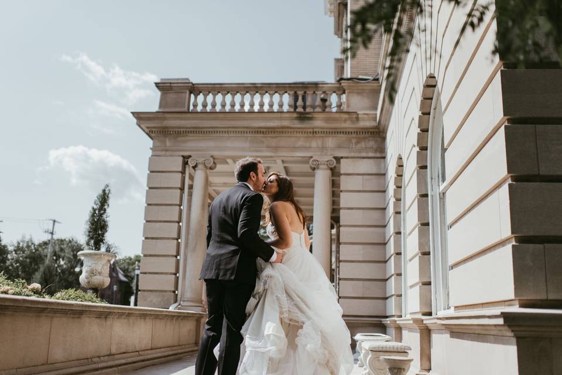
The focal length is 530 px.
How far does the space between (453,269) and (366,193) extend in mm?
10041

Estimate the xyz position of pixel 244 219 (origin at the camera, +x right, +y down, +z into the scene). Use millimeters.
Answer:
(-338, 300, 4949)

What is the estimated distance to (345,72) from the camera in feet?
67.8

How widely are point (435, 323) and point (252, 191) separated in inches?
136

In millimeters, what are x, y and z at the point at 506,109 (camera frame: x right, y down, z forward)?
(1914, -660, 4480)

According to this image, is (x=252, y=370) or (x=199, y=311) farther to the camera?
(x=199, y=311)

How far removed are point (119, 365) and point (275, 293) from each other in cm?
408

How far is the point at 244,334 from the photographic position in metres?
4.99

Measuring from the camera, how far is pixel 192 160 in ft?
54.6

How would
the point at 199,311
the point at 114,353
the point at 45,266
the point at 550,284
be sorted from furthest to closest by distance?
the point at 45,266, the point at 199,311, the point at 114,353, the point at 550,284

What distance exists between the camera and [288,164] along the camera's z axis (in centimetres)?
1759

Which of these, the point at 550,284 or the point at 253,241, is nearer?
the point at 550,284

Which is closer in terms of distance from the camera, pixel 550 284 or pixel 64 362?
pixel 550 284

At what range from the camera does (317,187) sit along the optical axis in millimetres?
16281

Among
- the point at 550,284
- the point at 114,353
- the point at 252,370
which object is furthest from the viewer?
the point at 114,353

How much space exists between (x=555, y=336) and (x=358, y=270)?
11775 mm

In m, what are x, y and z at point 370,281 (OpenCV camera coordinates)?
(2.60, 2.74, 15.35)

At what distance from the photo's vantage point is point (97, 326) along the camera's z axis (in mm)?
7371

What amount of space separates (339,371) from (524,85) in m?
3.25

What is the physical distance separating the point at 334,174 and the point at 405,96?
9.61m

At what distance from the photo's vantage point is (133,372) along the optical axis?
27.6 ft

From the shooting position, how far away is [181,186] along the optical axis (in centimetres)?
1669

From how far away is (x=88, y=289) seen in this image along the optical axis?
15711 mm
